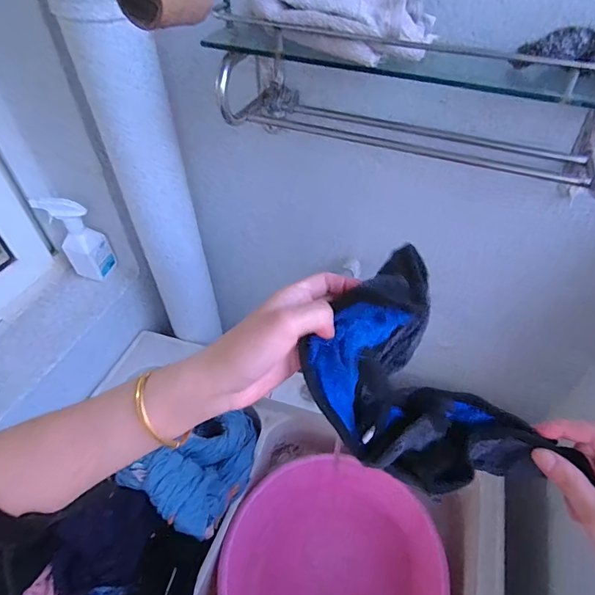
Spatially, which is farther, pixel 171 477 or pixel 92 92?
pixel 171 477

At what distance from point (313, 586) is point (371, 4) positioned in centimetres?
97.6

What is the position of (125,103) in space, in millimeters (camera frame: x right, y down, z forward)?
(-230, -261, 586)

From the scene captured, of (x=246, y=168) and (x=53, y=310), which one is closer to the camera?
(x=246, y=168)

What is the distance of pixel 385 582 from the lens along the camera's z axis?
2.609ft

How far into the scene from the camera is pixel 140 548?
687 millimetres

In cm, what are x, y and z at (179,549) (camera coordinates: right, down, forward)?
(-19.9, 43.2, 70.3)

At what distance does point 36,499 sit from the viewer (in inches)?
11.01

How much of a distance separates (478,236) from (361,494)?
590 mm

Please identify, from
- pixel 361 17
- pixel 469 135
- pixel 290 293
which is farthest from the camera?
pixel 469 135

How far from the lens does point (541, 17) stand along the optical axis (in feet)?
1.48

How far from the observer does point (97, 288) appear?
908 mm

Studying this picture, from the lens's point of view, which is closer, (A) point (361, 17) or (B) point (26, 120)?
(A) point (361, 17)

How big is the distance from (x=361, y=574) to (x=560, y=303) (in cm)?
65.7

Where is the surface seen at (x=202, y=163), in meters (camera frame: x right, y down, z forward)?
(-0.170, -0.242, 0.773)

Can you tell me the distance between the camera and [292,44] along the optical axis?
1.516ft

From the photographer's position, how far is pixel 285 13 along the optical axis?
44.3 centimetres

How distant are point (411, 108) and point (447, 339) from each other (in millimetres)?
452

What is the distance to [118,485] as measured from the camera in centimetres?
72.5

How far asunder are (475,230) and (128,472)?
2.385ft

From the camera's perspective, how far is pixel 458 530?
0.81 metres

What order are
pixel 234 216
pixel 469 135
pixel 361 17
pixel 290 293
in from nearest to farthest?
pixel 290 293, pixel 361 17, pixel 469 135, pixel 234 216

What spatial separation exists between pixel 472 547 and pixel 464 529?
84 millimetres
